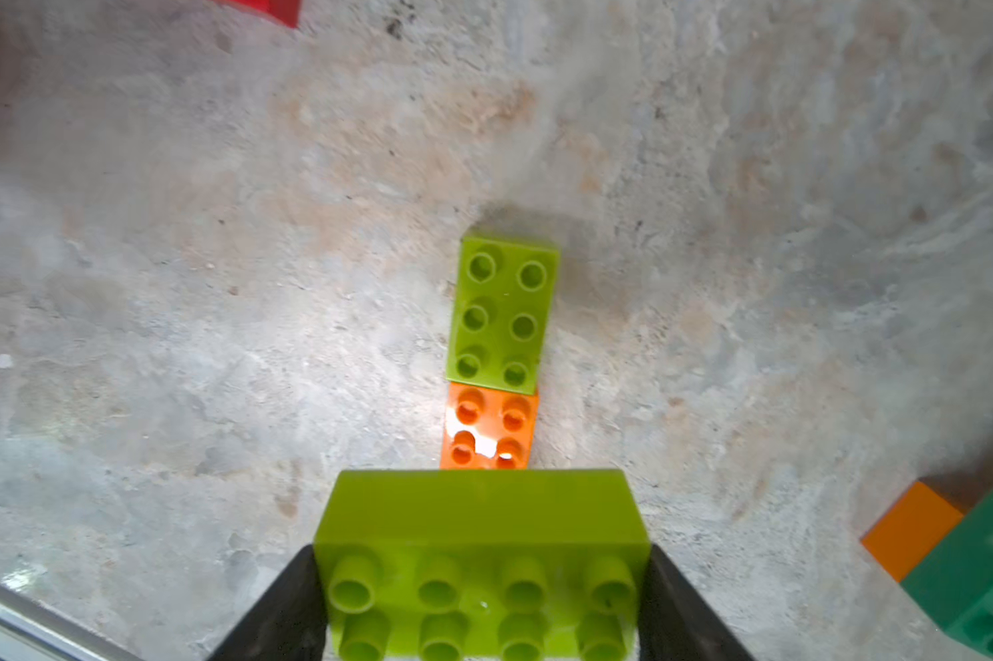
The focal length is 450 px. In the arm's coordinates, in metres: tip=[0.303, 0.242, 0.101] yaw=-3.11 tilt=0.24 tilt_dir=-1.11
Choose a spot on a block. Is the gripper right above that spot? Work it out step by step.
Block: pixel (466, 563)
Going straight down, the gripper lands at: (476, 561)
Offset right in the image ≈ -0.002 m
Offset up in the image ≈ 0.007 m
Image right, in the arm's axes = (cos(yaw), sin(yaw)) = (cos(-3.11), sin(-3.11)) = (-1.000, -0.032)
Image up, in the arm's axes = (-sin(yaw), cos(yaw)) = (0.032, -1.000)
Move = offset right * image right + offset up * image up = -0.002 * (-1.000, -0.032) + 0.007 * (0.032, -1.000) = (0.002, -0.007) m
New position = tip + move = (0.303, 0.242) + (0.002, -0.007) = (0.305, 0.235) m
Length of the move = sqrt(0.002^2 + (-0.007)^2) = 0.007 m
Lined up (within 0.02 m)? 0.007 < 0.02, so yes
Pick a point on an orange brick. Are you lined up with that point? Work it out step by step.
Orange brick: pixel (488, 427)
Going straight down, the gripper lands at: (476, 561)
Offset right in the image ≈ -0.003 m
Offset up in the image ≈ -0.008 m, after correcting for the viewing angle (in raw pixels, the point is above the landing spot)
Image right, in the arm's axes = (cos(yaw), sin(yaw)) = (cos(-3.11), sin(-3.11)) = (-1.000, -0.032)
Image up, in the arm's axes = (-sin(yaw), cos(yaw)) = (0.032, -1.000)
Move = offset right * image right + offset up * image up = -0.003 * (-1.000, -0.032) + (-0.008) * (0.032, -1.000) = (0.003, 0.008) m
New position = tip + move = (0.303, 0.242) + (0.003, 0.008) = (0.306, 0.250) m
Length of the move = sqrt(0.003^2 + 0.008^2) = 0.009 m
Lined up (within 0.02 m)? 0.009 < 0.02, so yes
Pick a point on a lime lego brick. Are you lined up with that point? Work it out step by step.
Lime lego brick: pixel (506, 274)
Going straight down, the gripper lands at: (476, 561)
Offset right in the image ≈ 0.002 m
Offset up in the image ≈ 0.045 m
Image right, in the arm's axes = (cos(yaw), sin(yaw)) = (cos(-3.11), sin(-3.11)) = (-1.000, -0.032)
Image up, in the arm's axes = (-sin(yaw), cos(yaw)) = (0.032, -1.000)
Move = offset right * image right + offset up * image up = 0.002 * (-1.000, -0.032) + 0.045 * (0.032, -1.000) = (-0.001, -0.045) m
New position = tip + move = (0.303, 0.242) + (-0.001, -0.045) = (0.302, 0.197) m
Length of the move = sqrt((-0.001)^2 + (-0.045)^2) = 0.045 m
Lined up (within 0.02 m)? 0.045 >= 0.02, so no
